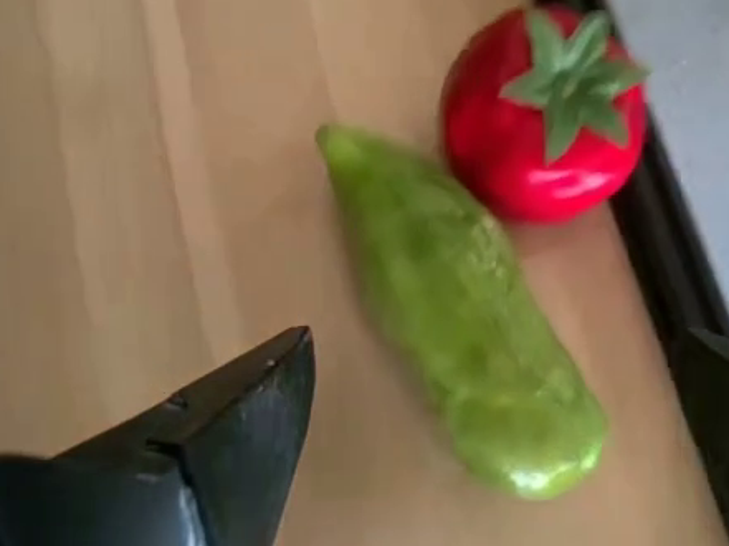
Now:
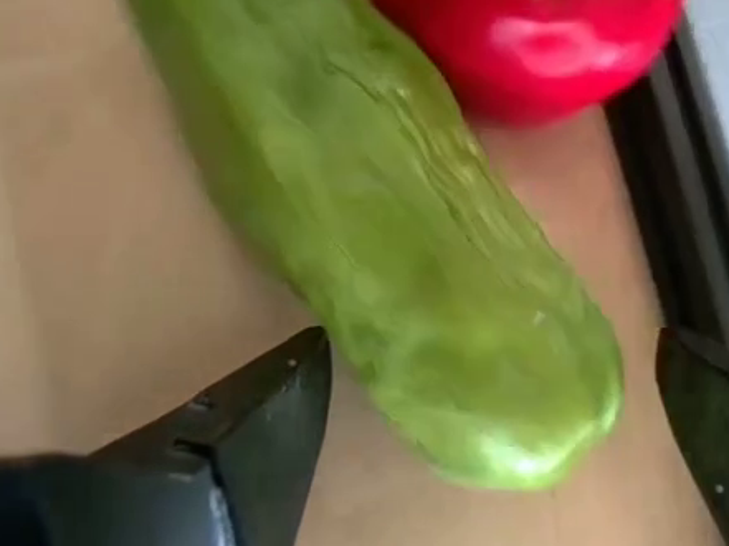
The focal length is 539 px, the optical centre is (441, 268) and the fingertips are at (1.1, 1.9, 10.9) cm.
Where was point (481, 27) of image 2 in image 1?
[520, 176]
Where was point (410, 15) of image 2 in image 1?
[477, 169]
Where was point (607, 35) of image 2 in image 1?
[595, 172]
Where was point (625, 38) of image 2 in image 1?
[606, 172]
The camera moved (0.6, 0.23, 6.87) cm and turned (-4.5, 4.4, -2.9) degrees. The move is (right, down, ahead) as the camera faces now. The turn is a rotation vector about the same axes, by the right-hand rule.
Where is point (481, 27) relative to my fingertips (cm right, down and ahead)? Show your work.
Match in image 1: (520, 176)
Lens distortion: small
Corrected for the turn = (520, 176) rotated by (4.5, -4.4, 2.9) degrees = (485, 136)
Shift in y = 136 − 27 = 109 px
Pixels from centre = 136 − 268 = -132 px
Depth = (focal length × move down − pixels from centre × move ahead) / shift = (539 × 0.23 − (-132) × 6.87) / 109 = (123.97 − (-906.84)) / 109 = 1030.81 / 109 = 9.5 cm
Right of the camera = (x − centre x) × depth / focal length = (481 − 441) × 9.5 / 539 = 0.7 cm
Down from the camera = (y − centre y) × depth / focal length = (27 − 268) × 9.5 / 539 = -4.2 cm
Offset = (right, down, depth) − fingertips = (0.7, -4.2, 9.5) − (1.1, 1.9, 10.9) = (-0.4, -6.1, -1.4) cm
Between the fingers? no
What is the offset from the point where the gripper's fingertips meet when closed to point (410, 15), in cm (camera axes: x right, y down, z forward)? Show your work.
Match in image 1: (477, 169)
Lens distortion: small
Corrected for the turn = (477, 169) rotated by (4.5, -4.4, 2.9) degrees = (442, 126)
Shift in y = 126 − 15 = 111 px
Pixels from centre = 126 − 268 = -142 px
Depth = (focal length × move down − pixels from centre × move ahead) / shift = (539 × 0.23 − (-142) × 6.87) / 111 = (123.97 − (-975.54)) / 111 = 1099.51 / 111 = 9.9 cm
Right of the camera = (x − centre x) × depth / focal length = (410 − 441) × 9.9 / 539 = -0.6 cm
Down from the camera = (y − centre y) × depth / focal length = (15 − 268) × 9.9 / 539 = -4.6 cm
Offset = (right, down, depth) − fingertips = (-0.6, -4.6, 9.9) − (1.1, 1.9, 10.9) = (-1.7, -6.5, -1.0) cm
Between the fingers? no
